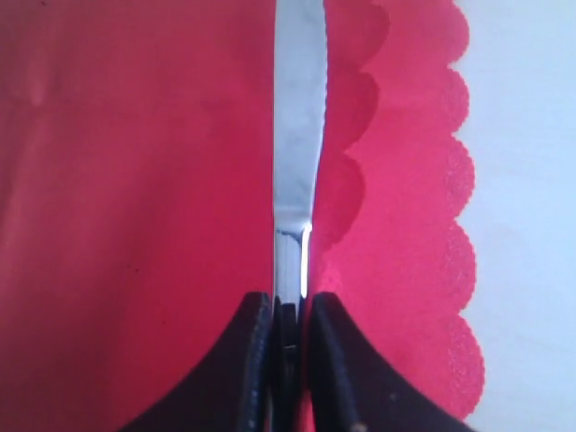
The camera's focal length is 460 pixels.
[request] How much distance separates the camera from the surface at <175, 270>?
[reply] 7.8 in.
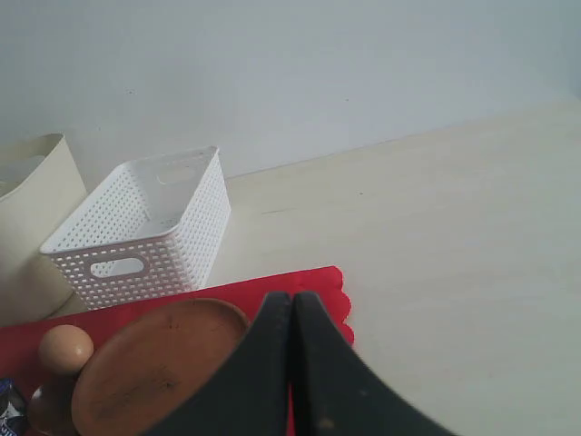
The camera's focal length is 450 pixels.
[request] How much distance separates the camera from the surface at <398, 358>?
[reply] 13.5 in.
